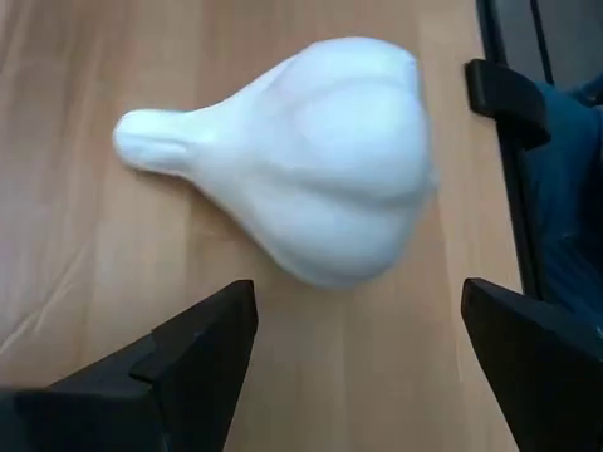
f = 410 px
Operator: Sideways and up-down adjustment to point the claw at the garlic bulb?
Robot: That's 1.4 cm to the left and 3.5 cm up.
